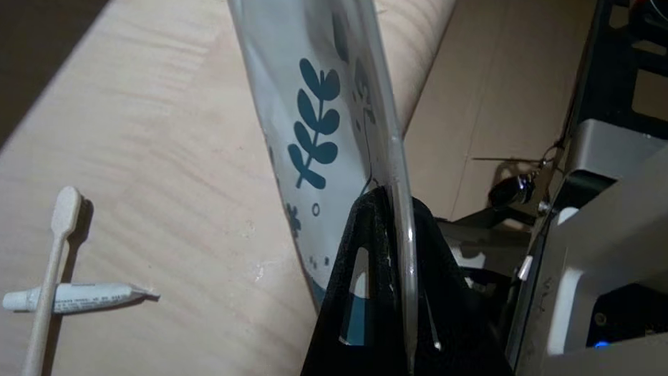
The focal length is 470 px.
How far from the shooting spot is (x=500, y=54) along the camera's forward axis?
1.21 meters

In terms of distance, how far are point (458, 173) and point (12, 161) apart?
94.4 centimetres

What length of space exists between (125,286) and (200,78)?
13.5 centimetres

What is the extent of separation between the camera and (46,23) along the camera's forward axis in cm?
31.0

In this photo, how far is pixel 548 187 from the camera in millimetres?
417

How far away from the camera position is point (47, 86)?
0.29 meters

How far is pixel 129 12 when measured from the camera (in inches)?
12.37

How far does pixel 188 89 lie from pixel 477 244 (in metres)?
0.60

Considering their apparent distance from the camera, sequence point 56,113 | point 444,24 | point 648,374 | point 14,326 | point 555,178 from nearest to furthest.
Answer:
point 648,374
point 14,326
point 56,113
point 444,24
point 555,178

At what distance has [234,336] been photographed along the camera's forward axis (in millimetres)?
235

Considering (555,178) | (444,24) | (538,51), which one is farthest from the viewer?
(538,51)

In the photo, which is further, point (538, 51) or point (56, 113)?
point (538, 51)

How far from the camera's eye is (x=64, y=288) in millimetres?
231

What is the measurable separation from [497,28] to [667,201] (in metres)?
1.15

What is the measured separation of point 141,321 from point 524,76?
1.17m

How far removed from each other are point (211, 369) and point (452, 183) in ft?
3.01

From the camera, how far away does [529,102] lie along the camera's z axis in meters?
1.17

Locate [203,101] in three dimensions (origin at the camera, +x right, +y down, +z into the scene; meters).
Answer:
(-0.078, -0.051, 0.289)

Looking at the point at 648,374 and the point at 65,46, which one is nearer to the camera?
the point at 648,374

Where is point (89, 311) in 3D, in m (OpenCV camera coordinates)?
(-0.125, 0.064, 0.238)

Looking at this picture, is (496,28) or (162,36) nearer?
(162,36)

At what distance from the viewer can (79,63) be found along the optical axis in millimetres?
298

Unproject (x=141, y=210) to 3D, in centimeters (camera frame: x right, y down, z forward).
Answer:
(-10.6, 1.3, 26.0)
